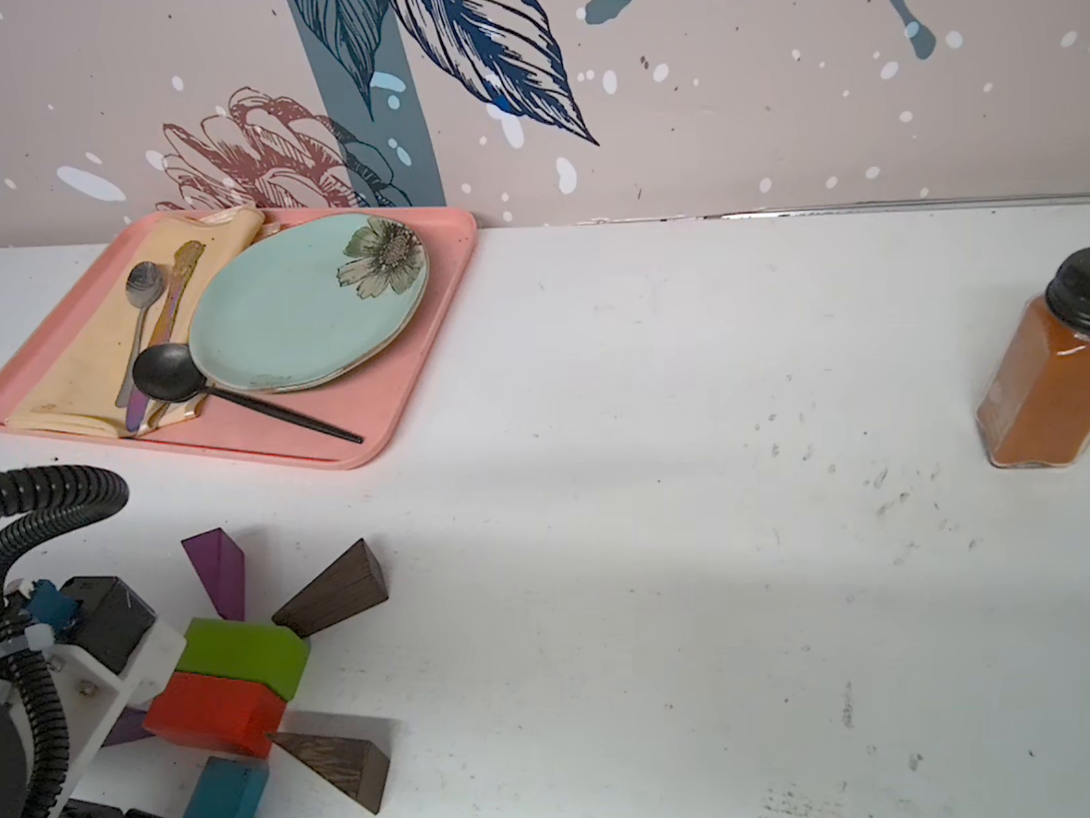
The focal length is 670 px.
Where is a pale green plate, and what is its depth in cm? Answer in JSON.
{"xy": [292, 317], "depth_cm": 54.7}
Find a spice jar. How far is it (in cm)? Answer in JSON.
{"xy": [1066, 378], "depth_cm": 31.6}
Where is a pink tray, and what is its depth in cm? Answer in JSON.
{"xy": [418, 326], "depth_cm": 52.2}
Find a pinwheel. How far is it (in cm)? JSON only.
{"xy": [232, 678], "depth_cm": 35.4}
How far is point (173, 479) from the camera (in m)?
0.484
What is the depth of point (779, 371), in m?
0.441
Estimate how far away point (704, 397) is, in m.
0.439
